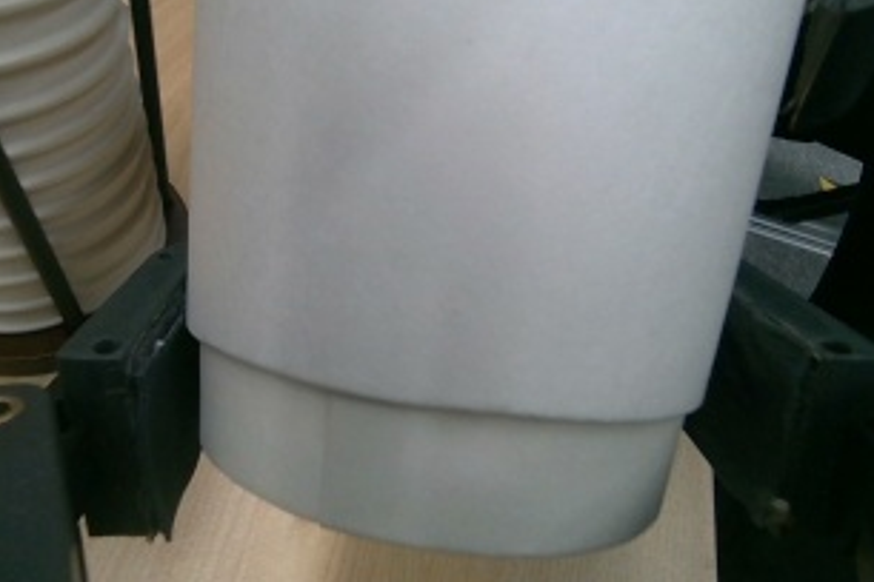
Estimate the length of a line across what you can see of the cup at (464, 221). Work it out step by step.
True size ≈ 5.9 cm
Opposite edges: (193, 214), (744, 229)
Size in pixels = √((744 - 193)² + (229 - 214)²) = 551 px
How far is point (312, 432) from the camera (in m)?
0.065
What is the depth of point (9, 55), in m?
0.144
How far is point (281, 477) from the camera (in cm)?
6.8
